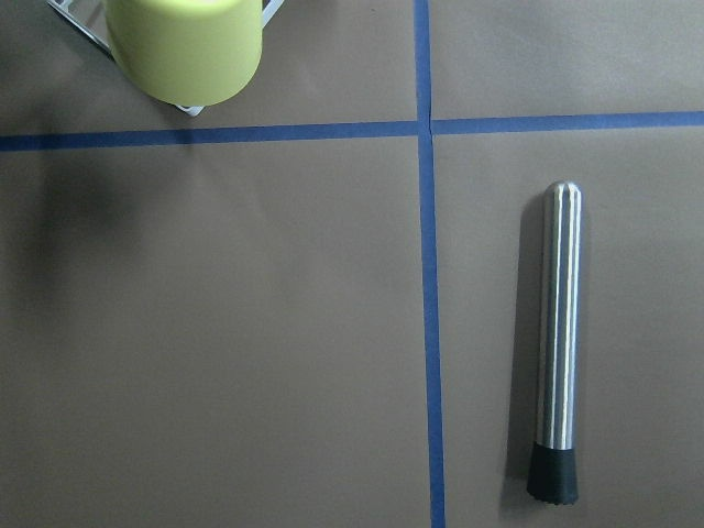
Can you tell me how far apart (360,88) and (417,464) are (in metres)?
0.259

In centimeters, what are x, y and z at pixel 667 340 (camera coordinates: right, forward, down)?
(21.7, 35.2, 5.1)

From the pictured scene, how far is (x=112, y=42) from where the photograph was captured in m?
0.231

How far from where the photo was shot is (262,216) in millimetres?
343

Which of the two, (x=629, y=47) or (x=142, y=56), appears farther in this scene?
(x=629, y=47)

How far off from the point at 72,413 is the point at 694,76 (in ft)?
1.574

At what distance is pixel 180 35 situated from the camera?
0.201 metres

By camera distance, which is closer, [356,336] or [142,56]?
[142,56]

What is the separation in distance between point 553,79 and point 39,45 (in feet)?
1.121

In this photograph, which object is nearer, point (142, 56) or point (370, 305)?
point (142, 56)

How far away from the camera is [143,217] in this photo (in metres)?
0.342

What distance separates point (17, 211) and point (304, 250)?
7.59 inches

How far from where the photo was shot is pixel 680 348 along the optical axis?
35.3 cm

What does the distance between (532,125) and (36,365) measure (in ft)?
1.219

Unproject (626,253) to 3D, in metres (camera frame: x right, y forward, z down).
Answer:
(0.187, 0.349, -0.009)

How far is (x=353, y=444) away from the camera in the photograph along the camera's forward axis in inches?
13.85

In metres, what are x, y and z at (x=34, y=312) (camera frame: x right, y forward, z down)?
(-0.214, 0.343, 0.031)

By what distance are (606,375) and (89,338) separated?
1.160 feet

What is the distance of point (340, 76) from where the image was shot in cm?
34.0

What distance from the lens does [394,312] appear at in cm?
34.8

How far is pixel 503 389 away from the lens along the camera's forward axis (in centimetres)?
35.2
